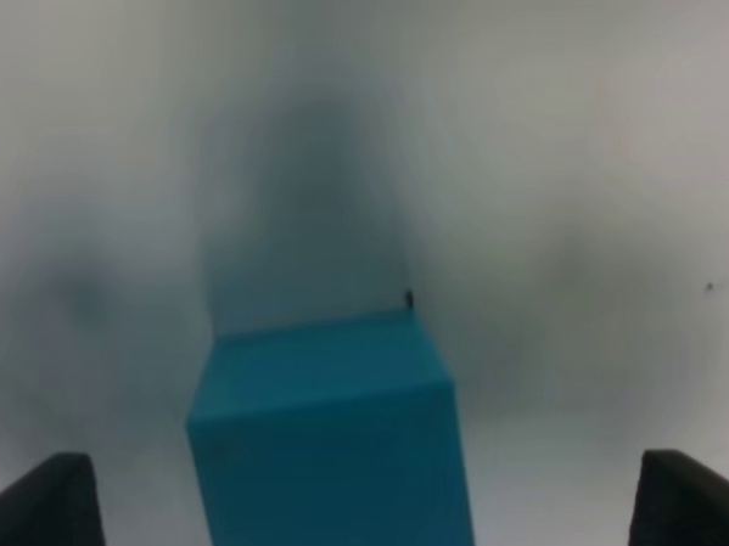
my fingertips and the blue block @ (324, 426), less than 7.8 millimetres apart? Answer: No.
